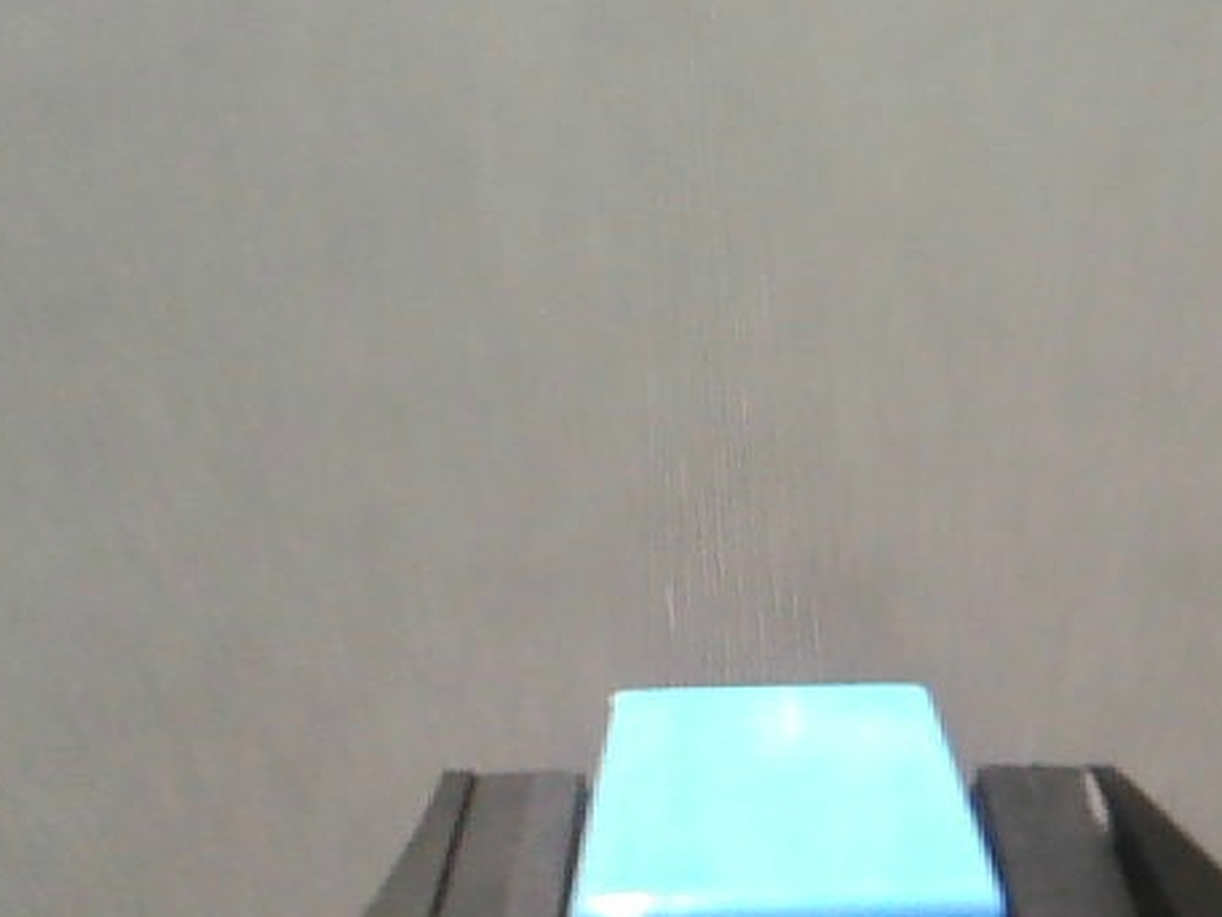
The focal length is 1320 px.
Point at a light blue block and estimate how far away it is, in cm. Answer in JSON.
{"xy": [750, 806], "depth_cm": 10.0}
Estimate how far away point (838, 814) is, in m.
0.100
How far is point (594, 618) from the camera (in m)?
0.342
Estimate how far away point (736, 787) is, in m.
0.102
